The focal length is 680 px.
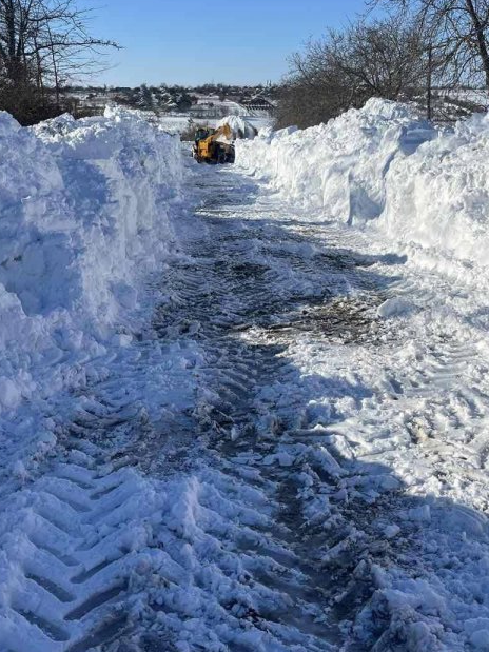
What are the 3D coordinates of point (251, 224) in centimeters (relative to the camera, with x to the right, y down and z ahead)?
(14, -208, 1374)

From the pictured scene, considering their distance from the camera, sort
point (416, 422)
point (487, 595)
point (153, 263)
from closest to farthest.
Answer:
1. point (487, 595)
2. point (416, 422)
3. point (153, 263)

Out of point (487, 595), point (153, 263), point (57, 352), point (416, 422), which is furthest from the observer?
point (153, 263)

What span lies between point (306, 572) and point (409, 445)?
1465mm

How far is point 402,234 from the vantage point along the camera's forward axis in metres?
11.0

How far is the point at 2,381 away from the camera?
16.6ft

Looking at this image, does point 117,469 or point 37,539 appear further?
point 117,469

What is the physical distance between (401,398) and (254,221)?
934 centimetres

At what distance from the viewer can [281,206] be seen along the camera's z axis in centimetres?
1657

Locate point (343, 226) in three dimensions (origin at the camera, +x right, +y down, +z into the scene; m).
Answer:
(1.91, -1.92, 12.98)

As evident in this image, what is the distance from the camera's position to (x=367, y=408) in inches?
205

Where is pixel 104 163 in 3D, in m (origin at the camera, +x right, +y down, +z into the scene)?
(-2.01, -2.34, 9.61)

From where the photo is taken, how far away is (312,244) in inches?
441

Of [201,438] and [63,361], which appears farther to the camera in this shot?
[63,361]

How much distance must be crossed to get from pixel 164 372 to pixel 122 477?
174cm

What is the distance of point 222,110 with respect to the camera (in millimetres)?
69256

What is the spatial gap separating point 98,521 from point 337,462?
1.61 m

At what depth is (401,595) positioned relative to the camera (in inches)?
127

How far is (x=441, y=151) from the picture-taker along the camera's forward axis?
1124 cm

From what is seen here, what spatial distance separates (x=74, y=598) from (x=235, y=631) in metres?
0.77

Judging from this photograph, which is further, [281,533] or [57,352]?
[57,352]

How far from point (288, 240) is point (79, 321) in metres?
6.06

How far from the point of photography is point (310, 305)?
7857 mm
